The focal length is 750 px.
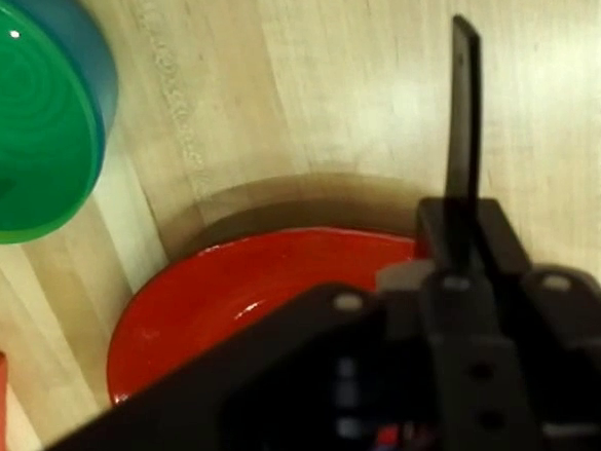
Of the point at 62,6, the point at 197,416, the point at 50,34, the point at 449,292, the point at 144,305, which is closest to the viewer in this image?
the point at 197,416

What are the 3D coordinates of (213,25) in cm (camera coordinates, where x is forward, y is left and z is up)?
(31.1, 3.6, 8.4)

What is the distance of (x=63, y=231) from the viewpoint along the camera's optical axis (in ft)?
1.289

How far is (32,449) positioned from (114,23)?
0.998 feet

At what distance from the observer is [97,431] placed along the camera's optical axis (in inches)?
3.65

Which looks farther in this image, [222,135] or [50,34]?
[222,135]

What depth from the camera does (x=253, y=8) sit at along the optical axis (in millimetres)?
304

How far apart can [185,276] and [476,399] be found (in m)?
0.289

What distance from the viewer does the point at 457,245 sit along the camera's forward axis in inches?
5.65

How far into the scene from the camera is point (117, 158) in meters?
0.360

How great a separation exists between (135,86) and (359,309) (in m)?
0.245

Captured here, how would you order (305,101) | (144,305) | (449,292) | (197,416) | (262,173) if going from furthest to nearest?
(144,305)
(262,173)
(305,101)
(449,292)
(197,416)

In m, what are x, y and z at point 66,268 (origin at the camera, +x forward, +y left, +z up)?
(0.407, 0.124, -0.022)

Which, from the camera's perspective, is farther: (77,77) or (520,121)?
(520,121)

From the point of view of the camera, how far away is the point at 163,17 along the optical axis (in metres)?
0.314

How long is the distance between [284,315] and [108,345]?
30.4 cm

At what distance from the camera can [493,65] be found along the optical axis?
299mm

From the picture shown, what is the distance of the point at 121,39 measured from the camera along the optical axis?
324 millimetres

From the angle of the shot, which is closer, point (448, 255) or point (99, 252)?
point (448, 255)

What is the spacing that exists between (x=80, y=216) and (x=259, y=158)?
103 mm

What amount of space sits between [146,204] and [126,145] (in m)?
0.033

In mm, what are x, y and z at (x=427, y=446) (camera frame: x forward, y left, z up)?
(92, -15, -26)

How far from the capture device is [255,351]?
10.7cm
